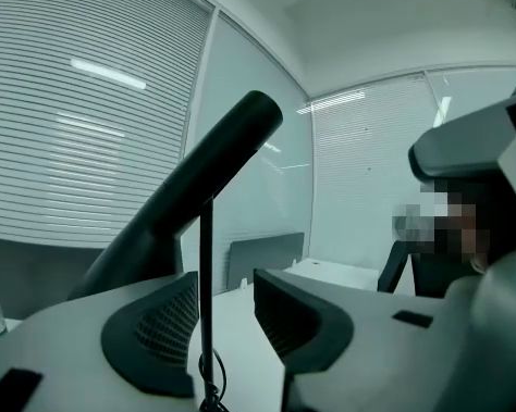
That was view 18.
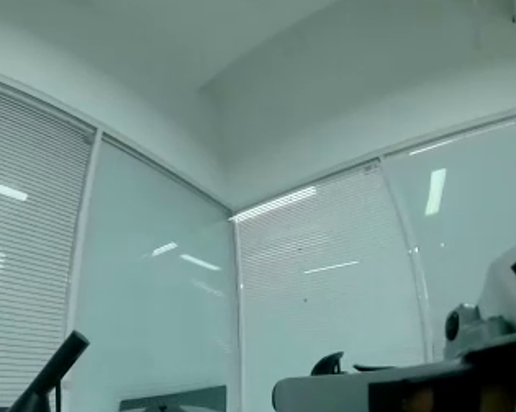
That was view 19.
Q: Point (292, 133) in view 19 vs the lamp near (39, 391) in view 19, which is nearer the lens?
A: The lamp near (39, 391) in view 19 is closer.
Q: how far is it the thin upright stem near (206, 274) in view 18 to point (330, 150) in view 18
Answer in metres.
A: Around 1.574 m, point to point.
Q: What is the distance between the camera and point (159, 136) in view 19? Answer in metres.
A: Depth: 1.649 m.
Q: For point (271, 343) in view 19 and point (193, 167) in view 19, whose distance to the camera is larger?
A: Point (193, 167) in view 19 is further away.
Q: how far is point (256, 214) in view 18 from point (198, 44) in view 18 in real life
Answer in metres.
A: Close to 0.941 m.
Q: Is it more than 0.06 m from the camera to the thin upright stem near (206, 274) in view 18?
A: yes
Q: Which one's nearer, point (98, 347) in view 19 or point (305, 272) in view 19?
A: Should be point (98, 347) in view 19.
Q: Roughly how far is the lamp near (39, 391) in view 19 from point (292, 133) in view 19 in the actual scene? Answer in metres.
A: About 2.209 m, straight-line.
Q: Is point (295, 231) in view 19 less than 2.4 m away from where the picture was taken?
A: yes
